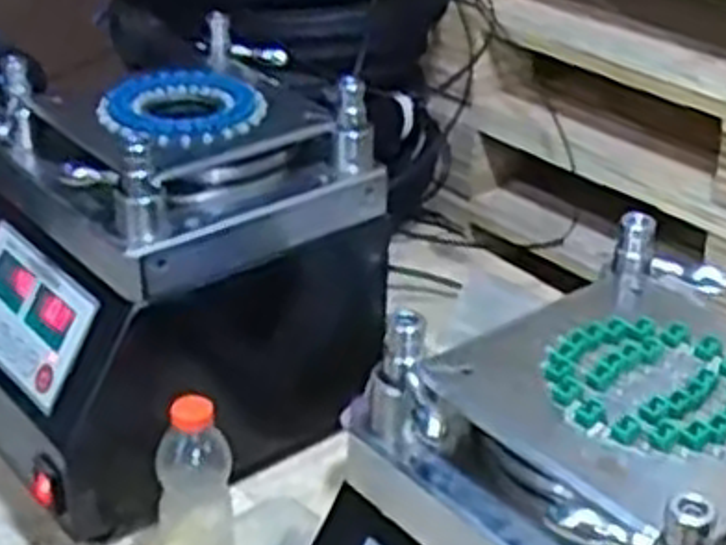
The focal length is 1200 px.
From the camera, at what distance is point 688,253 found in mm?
1208

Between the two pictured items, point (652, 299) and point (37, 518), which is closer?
point (652, 299)

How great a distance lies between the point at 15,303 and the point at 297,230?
0.703 feet

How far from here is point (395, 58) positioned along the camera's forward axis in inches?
47.67

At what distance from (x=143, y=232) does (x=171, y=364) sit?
8.34 inches

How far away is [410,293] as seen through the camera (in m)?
1.129

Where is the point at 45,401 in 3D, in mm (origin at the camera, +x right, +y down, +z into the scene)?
(-220, 89, 839)

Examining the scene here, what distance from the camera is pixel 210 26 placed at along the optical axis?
982 mm

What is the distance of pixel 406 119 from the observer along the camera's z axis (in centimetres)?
125.2

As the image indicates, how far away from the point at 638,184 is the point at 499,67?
0.273 metres

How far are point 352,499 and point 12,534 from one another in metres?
0.369

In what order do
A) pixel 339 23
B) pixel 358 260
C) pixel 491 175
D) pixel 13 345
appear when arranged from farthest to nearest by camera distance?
pixel 491 175
pixel 339 23
pixel 358 260
pixel 13 345

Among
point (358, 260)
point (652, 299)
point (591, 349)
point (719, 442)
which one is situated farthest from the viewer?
point (358, 260)

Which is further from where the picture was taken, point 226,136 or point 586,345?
point 226,136

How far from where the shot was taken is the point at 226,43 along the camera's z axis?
0.989 m

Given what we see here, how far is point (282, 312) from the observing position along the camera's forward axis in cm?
97.8

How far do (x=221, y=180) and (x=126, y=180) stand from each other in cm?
10.2

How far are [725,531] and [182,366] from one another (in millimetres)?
552

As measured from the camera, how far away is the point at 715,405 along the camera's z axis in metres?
0.569

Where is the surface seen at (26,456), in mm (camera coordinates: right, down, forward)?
(-242, 133, 873)

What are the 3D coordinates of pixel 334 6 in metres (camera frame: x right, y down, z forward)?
(-0.027, -0.251, 1.132)

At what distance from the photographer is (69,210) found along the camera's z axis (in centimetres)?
84.7

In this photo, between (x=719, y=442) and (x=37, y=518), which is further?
(x=37, y=518)
